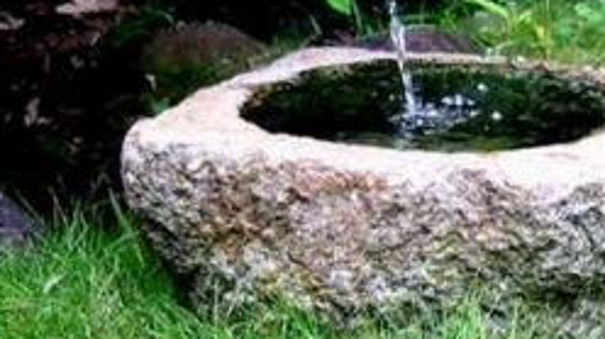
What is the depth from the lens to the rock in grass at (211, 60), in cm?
364.3
